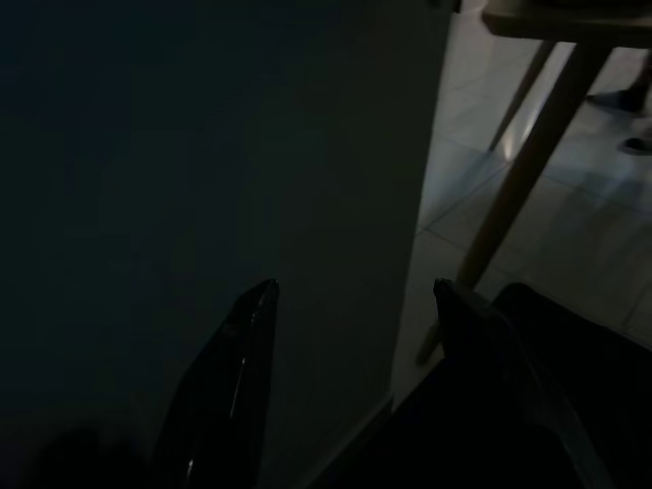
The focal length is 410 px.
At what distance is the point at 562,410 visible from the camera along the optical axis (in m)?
0.07

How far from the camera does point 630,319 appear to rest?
1.09 metres

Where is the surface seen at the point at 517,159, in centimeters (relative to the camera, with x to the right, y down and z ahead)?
(29.5, -13.2, 62.0)

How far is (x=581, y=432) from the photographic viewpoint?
66mm

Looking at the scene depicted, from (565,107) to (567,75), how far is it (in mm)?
41

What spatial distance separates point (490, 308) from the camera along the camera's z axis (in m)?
0.09

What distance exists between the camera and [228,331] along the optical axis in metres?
0.09

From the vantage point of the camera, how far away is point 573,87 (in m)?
0.54

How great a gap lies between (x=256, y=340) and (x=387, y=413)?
2.980 feet

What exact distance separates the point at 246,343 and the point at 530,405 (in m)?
0.05

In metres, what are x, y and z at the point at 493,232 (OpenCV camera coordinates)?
(0.284, -0.021, 0.683)

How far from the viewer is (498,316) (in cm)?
8.8

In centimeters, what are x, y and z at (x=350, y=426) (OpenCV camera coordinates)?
(5.2, 37.8, 84.0)

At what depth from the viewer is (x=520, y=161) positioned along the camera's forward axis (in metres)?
0.61

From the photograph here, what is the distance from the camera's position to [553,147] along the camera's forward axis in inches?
22.86
